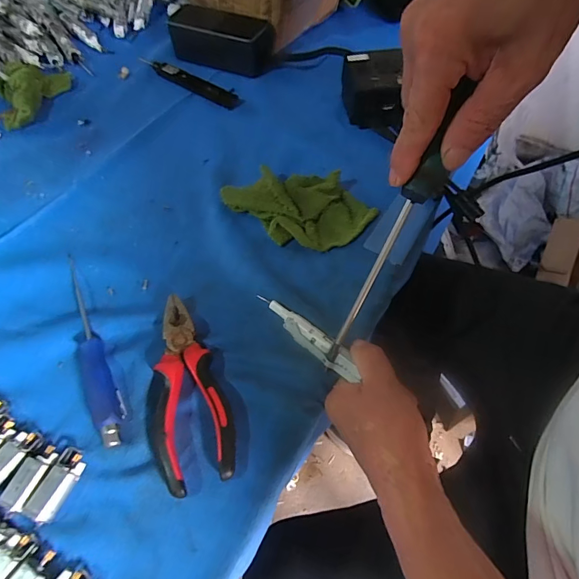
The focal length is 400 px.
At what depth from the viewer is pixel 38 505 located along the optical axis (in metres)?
0.272

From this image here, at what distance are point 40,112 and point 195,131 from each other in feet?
0.650

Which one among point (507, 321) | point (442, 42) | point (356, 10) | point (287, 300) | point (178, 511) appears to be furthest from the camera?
point (356, 10)

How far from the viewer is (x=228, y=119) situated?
1.631ft

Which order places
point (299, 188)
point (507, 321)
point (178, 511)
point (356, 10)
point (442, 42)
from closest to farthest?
1. point (442, 42)
2. point (178, 511)
3. point (299, 188)
4. point (507, 321)
5. point (356, 10)

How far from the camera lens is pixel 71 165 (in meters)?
0.470

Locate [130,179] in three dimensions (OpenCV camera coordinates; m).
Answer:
(-0.174, -0.120, 0.452)

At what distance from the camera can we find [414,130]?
0.224m

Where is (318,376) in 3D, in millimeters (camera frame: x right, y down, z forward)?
(24, 70, 317)

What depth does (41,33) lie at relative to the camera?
0.591 metres

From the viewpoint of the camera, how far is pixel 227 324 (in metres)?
0.351

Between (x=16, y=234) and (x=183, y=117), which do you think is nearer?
(x=16, y=234)

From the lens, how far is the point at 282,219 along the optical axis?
1.293ft

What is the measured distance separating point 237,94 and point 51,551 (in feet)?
1.646

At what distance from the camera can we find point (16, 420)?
1.030 feet

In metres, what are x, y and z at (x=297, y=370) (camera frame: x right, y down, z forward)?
(0.007, 0.066, 0.321)

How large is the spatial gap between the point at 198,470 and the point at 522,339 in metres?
0.409

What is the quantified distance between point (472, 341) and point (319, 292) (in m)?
0.261

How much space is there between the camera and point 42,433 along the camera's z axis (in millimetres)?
308

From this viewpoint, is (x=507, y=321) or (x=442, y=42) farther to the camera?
(x=507, y=321)

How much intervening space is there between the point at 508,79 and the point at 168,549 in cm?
34.9

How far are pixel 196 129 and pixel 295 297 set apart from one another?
268 millimetres

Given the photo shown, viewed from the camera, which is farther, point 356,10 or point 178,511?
point 356,10
